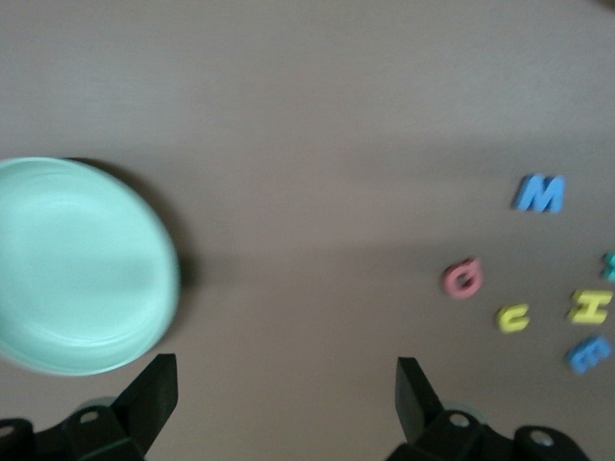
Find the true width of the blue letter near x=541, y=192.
About 39 millimeters across.
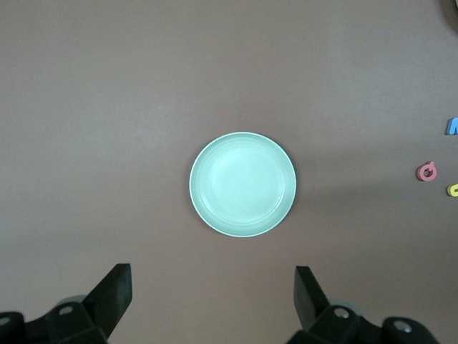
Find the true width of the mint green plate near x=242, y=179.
About 200 millimeters across.
